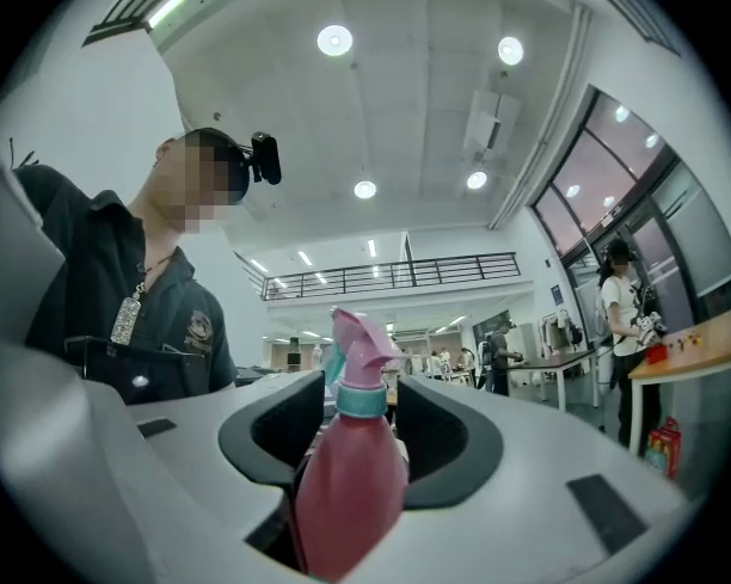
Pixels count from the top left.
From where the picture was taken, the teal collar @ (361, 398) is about 8.3 centimetres away.
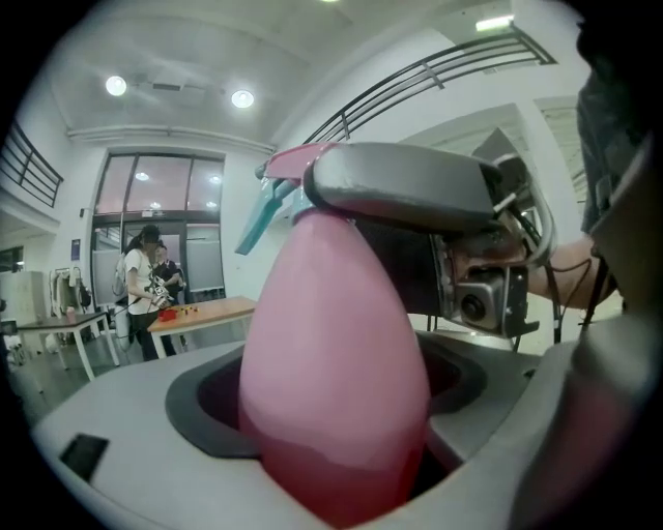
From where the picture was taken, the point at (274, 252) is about 200.7 centimetres away.
